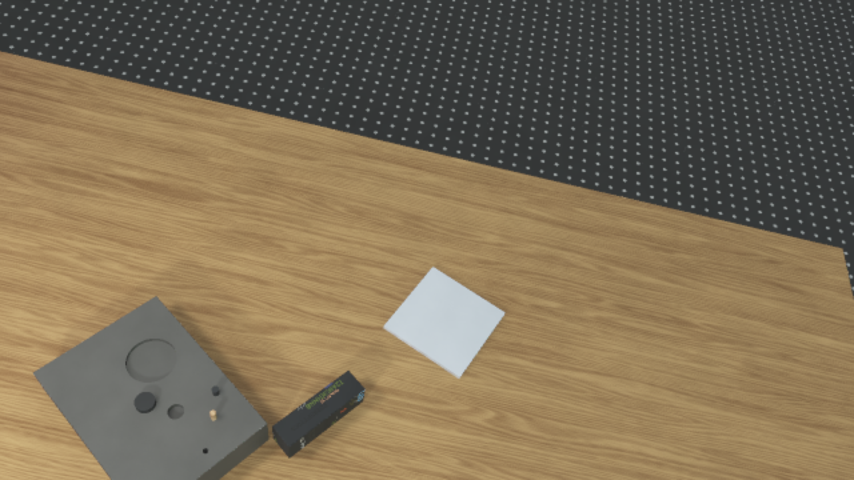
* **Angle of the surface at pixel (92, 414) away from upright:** 90°
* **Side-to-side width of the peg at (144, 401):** 2 cm
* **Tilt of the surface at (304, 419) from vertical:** 90°
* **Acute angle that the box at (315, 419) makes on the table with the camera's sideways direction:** 43°
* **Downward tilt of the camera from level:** 53°
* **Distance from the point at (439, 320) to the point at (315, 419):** 19 cm
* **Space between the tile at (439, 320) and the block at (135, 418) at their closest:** 17 cm
